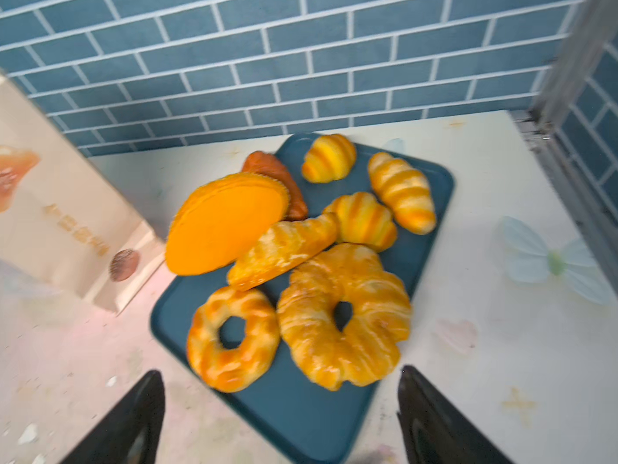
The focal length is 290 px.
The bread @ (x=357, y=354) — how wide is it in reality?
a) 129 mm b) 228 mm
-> a
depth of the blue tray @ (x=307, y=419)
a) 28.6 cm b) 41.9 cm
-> a
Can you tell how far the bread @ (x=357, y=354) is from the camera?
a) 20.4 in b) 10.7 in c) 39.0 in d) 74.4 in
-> b
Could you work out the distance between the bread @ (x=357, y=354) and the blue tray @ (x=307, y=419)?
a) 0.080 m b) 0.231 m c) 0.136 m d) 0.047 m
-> a
